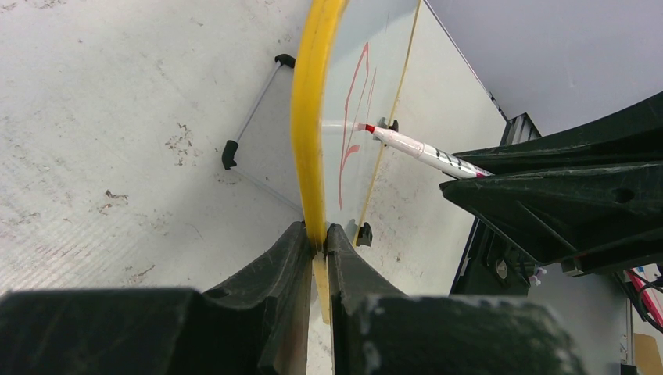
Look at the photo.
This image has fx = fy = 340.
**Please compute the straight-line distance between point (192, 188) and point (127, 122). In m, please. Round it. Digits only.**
0.07

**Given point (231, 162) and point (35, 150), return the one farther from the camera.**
point (231, 162)

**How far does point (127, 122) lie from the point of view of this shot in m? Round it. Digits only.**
0.26

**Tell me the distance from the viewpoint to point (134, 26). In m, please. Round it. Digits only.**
0.28

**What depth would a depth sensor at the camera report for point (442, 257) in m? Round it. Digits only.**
0.45

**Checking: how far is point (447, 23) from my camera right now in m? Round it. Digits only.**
0.67

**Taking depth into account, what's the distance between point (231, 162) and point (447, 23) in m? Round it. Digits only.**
0.58

